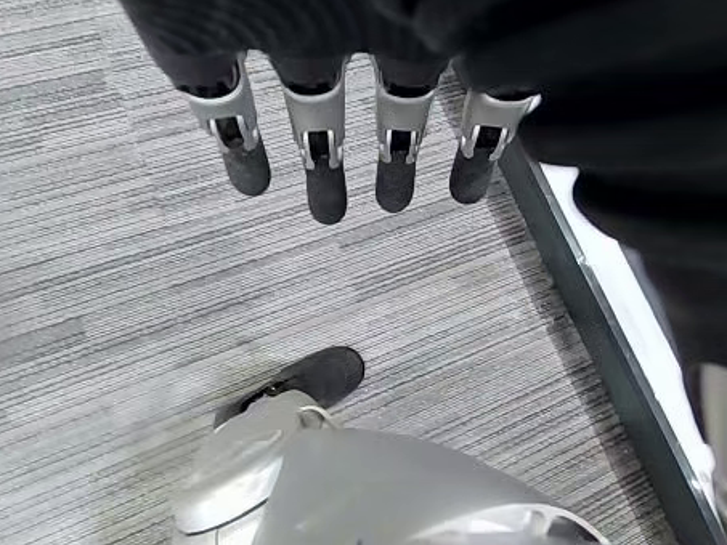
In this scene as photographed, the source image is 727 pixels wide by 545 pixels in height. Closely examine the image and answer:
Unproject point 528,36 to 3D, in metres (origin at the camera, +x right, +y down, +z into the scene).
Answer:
(0.020, -0.028, 0.060)

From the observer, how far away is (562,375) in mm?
603

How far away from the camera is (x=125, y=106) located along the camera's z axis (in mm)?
561

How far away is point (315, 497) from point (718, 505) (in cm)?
12.1

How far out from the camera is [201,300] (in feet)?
1.76

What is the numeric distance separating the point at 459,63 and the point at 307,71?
4.5cm

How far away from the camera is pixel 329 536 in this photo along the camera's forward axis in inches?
5.85

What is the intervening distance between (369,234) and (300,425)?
336 millimetres

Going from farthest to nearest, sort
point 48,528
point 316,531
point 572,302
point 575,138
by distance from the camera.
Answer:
point 572,302 > point 48,528 > point 316,531 > point 575,138

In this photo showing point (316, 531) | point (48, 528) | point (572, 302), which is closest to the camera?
point (316, 531)

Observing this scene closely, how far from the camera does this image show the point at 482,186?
6.69 inches

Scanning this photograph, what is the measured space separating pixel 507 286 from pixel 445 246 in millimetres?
91

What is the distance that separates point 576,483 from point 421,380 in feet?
0.69

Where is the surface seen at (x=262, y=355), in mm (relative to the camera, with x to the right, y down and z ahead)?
(-109, 89, 541)

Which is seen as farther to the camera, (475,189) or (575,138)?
(475,189)

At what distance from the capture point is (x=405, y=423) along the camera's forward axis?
1.825 feet

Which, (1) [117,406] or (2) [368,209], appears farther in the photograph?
(2) [368,209]

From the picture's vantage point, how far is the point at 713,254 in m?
0.06

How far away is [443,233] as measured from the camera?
0.61m

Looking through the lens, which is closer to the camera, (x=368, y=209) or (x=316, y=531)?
(x=316, y=531)

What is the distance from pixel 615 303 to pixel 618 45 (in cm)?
52.4

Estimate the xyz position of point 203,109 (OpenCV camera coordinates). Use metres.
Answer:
(-0.039, -0.040, 0.122)

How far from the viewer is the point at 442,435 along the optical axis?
22.07 inches
